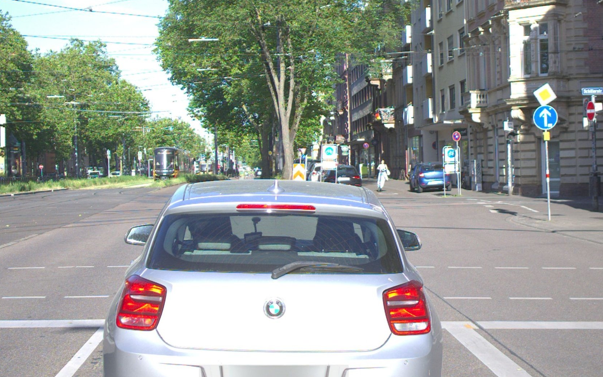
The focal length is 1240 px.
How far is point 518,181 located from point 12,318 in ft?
147

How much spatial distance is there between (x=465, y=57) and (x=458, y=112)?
4.24 meters

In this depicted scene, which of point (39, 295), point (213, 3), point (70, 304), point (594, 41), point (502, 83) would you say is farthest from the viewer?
point (213, 3)

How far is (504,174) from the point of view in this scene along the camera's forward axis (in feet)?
192

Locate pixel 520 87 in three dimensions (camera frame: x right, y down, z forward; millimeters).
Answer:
(9393, -4314, 53220)

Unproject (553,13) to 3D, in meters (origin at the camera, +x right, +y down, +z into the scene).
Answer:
(10.10, -6.95, 49.81)

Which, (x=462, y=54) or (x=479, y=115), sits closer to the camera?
(x=479, y=115)

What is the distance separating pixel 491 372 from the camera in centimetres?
918

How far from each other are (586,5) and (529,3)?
2270 millimetres

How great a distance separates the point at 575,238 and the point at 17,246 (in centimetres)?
1102

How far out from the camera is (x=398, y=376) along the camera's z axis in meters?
5.84

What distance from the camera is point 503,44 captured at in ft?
190

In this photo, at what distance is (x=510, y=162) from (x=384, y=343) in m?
53.3

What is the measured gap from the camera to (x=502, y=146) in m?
58.4

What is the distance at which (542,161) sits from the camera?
51450 millimetres

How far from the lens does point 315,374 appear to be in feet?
19.0

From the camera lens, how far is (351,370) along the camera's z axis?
5.79 m

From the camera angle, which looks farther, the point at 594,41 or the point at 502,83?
the point at 502,83

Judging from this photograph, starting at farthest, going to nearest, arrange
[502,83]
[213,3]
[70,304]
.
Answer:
[213,3] > [502,83] > [70,304]

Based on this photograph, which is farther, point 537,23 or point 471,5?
point 471,5

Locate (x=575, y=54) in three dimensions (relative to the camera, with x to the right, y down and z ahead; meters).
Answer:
(11.02, -5.37, 50.00)

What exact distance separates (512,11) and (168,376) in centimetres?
4874

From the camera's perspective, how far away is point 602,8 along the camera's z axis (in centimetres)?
4982
